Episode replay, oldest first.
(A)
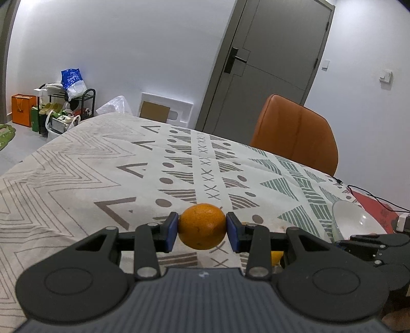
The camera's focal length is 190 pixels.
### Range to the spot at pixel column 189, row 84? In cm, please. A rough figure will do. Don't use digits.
One hundred forty-seven centimetres

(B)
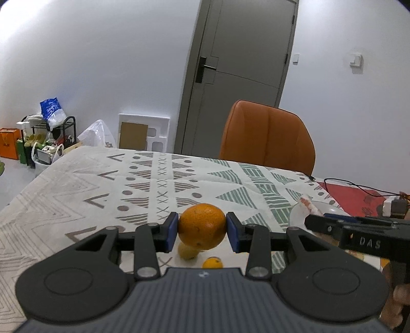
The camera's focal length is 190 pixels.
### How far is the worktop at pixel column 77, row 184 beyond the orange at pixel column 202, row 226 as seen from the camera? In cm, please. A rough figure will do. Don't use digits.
Seventeen centimetres

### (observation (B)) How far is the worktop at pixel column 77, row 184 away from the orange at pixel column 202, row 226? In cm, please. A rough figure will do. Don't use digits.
Twenty-eight centimetres

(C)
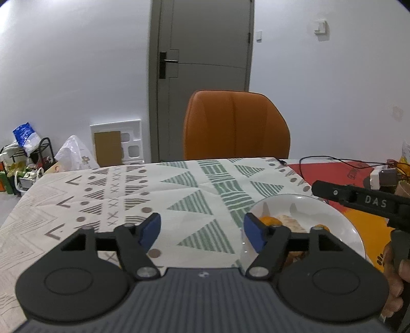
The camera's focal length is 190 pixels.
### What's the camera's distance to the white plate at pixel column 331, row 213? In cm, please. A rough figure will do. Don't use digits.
Twenty-eight centimetres

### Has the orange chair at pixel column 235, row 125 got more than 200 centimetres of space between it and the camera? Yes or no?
No

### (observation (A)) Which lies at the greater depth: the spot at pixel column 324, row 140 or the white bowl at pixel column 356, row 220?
The spot at pixel column 324, row 140

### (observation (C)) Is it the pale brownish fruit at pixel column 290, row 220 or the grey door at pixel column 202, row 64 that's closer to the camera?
The pale brownish fruit

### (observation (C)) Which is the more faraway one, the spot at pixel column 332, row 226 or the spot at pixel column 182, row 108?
The spot at pixel column 182, row 108

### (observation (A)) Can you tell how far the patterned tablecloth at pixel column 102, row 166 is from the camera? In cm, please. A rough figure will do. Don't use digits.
Twenty-four centimetres

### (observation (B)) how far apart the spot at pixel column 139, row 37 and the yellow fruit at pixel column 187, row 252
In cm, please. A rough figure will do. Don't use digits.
One hundred sixty-five centimetres

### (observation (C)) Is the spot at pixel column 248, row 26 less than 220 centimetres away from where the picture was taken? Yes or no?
Yes

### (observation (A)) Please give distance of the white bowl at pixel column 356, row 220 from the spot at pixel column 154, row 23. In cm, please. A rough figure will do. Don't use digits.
One hundred seventy-four centimetres

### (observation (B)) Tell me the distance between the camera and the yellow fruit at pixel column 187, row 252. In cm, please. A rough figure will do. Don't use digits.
Twenty-two centimetres

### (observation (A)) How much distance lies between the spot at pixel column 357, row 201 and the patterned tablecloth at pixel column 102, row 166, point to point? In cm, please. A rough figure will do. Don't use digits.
Fifty-six centimetres

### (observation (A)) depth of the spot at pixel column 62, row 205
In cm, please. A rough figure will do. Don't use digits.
Sixteen centimetres

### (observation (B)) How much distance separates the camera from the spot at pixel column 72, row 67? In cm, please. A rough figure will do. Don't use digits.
One hundred twenty-three centimetres

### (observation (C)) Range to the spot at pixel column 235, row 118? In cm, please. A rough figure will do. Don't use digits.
Seventy-five centimetres

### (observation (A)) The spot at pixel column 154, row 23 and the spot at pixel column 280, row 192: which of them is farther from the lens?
The spot at pixel column 154, row 23

